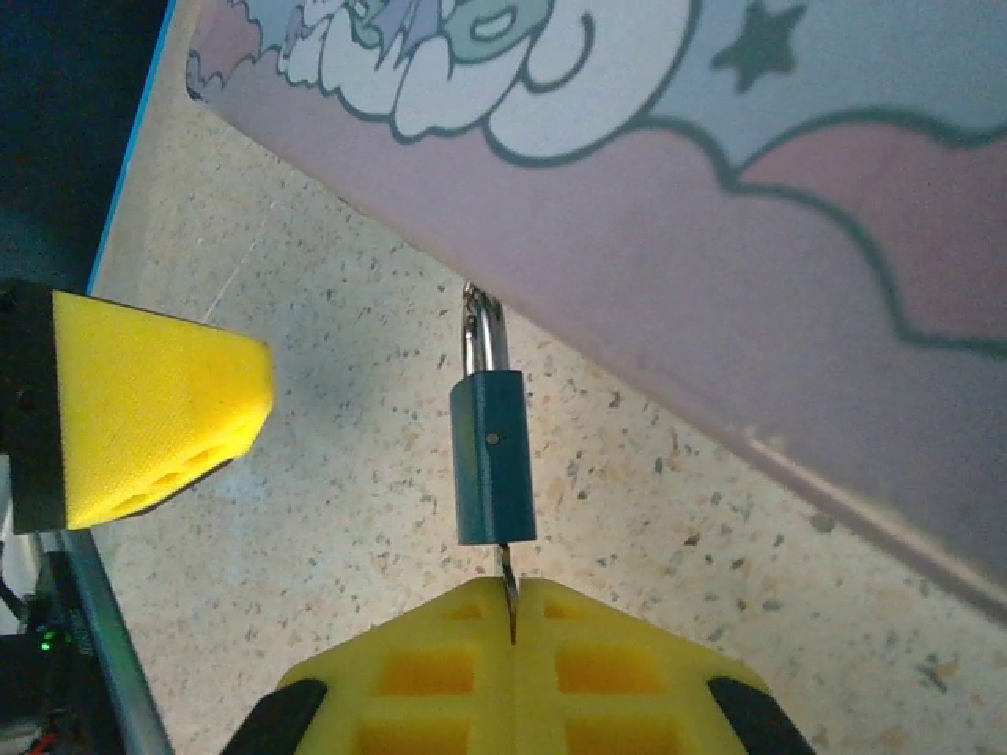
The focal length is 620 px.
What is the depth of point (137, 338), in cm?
14.1
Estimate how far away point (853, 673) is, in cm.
9.2
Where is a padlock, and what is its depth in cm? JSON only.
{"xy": [491, 456], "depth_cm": 8.6}
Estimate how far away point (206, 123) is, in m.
0.365
